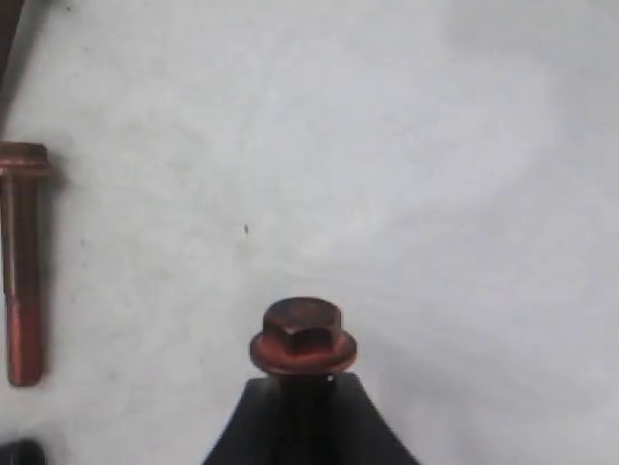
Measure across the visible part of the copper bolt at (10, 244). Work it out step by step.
Physical size ≈ 6.4 cm
Edges: (7, 342), (15, 143)
Size in pixels = √((15 - 7)² + (342 - 143)²) = 199 px
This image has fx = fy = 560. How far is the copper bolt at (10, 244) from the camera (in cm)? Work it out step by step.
Distance = focal length × physical size / size in pixels = 560 × 6.4 / 199 = 18.0 cm
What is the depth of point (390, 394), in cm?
18.4
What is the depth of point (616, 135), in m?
0.173
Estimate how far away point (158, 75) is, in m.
0.179
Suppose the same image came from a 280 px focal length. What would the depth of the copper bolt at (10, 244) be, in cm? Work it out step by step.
Distance = focal length × physical size / size in pixels = 280 × 6.4 / 199 = 9.0 cm
